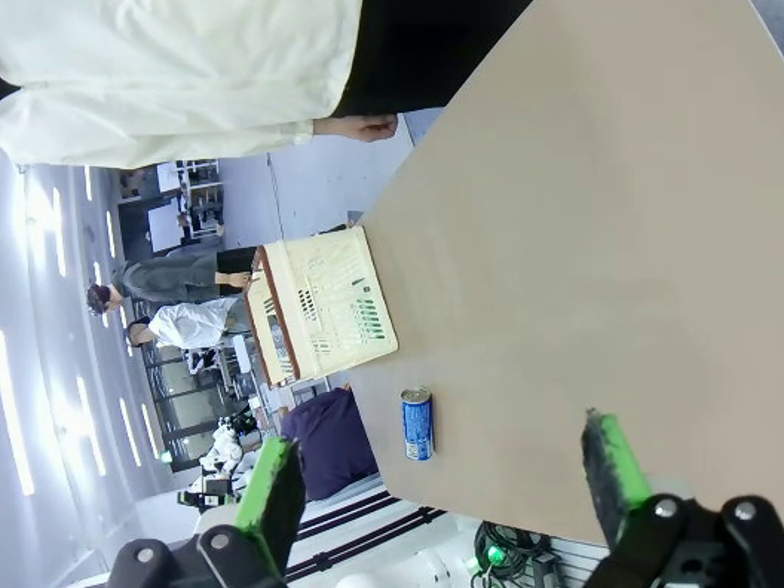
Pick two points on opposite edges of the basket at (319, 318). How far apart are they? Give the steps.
Physical size ≈ 25.4 cm
Edge pixels: (295, 240), (335, 371)
Size in the image = √((335 - 295)² + (371 - 240)²) = 137 px
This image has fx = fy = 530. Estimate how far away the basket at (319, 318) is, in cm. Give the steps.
Depth = focal length × physical size / size in the image = 530 × 25.4 / 137 = 98.3 cm
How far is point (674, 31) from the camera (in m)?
0.378
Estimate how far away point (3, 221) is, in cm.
329.1
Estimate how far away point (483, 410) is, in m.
0.788
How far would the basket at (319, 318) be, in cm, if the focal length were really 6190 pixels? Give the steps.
Depth = focal length × physical size / size in the image = 6190 × 25.4 / 137 = 1147.6 cm
